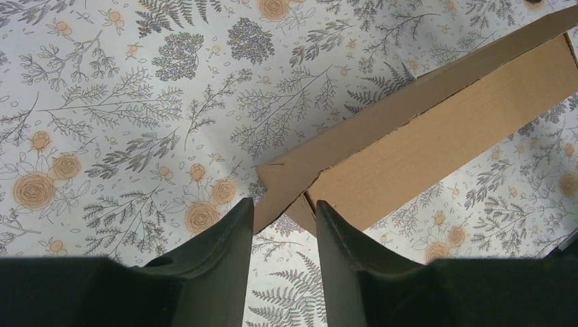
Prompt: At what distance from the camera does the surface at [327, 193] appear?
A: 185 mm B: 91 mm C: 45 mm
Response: A

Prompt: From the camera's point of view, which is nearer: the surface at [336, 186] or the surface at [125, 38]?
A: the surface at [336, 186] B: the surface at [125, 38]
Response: A

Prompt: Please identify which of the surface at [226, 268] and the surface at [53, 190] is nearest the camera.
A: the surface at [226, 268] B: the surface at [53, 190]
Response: A

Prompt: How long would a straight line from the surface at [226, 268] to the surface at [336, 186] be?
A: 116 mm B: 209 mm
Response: A

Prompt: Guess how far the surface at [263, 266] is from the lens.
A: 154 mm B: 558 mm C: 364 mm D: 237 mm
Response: C

